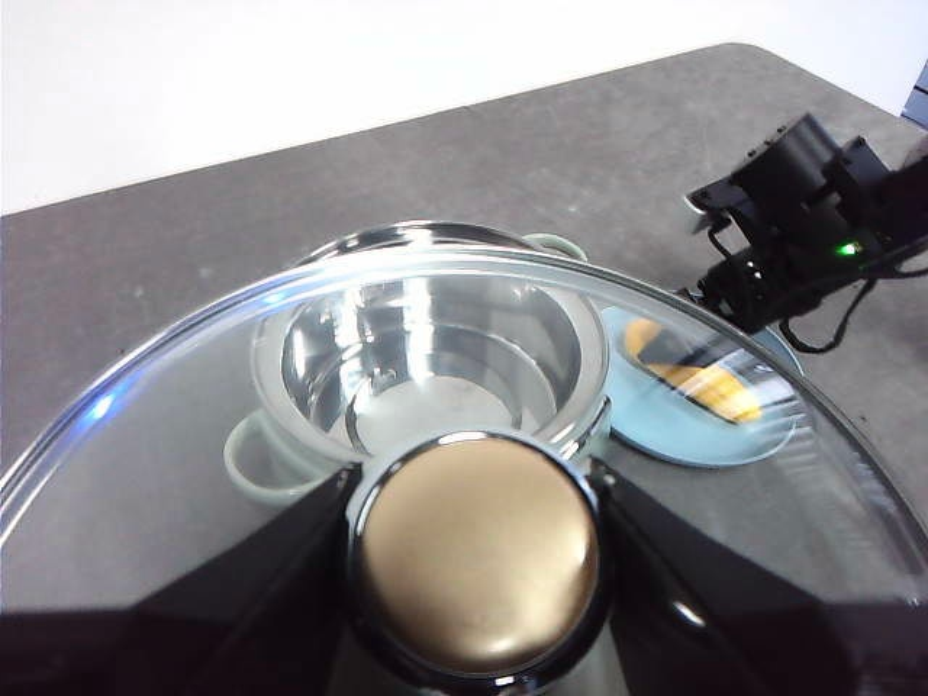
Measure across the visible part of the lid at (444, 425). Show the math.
True span ≈ 20.0 cm
Endpoints: (48, 429), (844, 421)
Apparent span = √((844 - 48)² + (429 - 421)²) = 796 px
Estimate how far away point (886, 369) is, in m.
0.608
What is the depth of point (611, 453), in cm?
53.4
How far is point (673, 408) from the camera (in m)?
0.564
